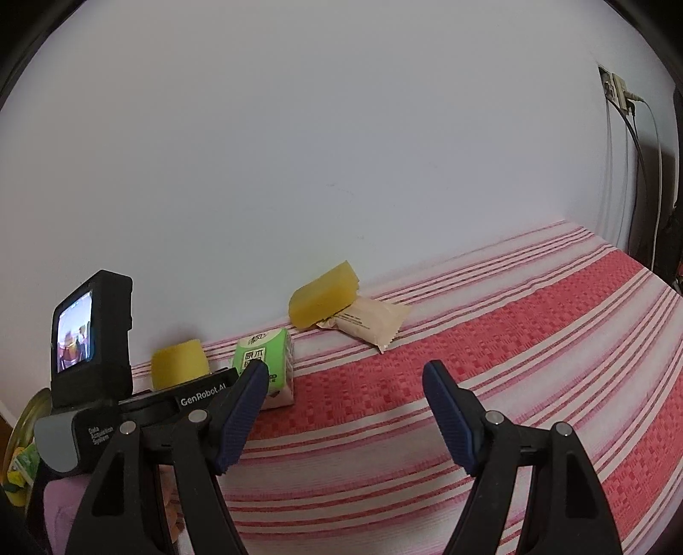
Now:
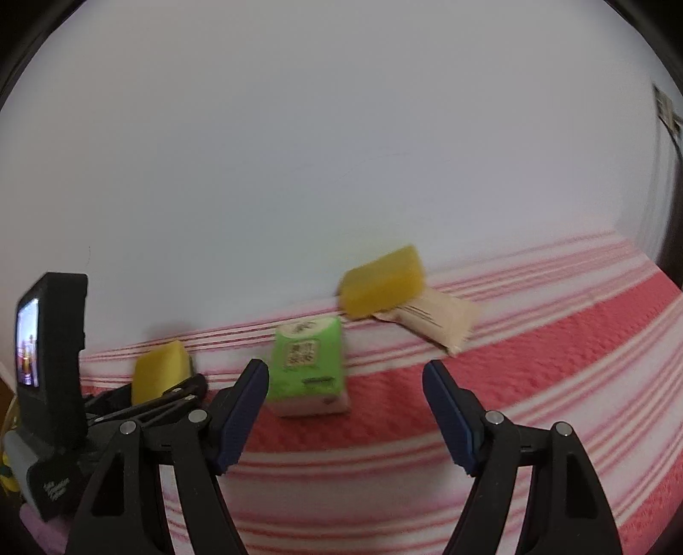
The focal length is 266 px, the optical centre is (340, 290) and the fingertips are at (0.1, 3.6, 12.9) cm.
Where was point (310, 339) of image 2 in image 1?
[261, 347]
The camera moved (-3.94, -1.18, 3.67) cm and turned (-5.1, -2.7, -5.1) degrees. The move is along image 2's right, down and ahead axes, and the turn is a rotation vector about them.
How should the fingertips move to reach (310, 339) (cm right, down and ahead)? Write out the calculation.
Same point in image 1: (261, 347)
Lens distortion: too large to triangulate
Estimated depth ~ 19.1 cm
Right of the camera = (x - centre x) * depth / focal length = (310 - 340) * 19.1 / 266 = -2.2 cm
Down from the camera = (y - centre y) * depth / focal length = (339 - 290) * 19.1 / 266 = 3.5 cm
Offset = (right, down, depth) - fingertips = (-2.2, 3.5, 19.1) - (0.1, 3.6, 12.9) = (-2.3, -0.1, 6.2) cm
Between the fingers? no
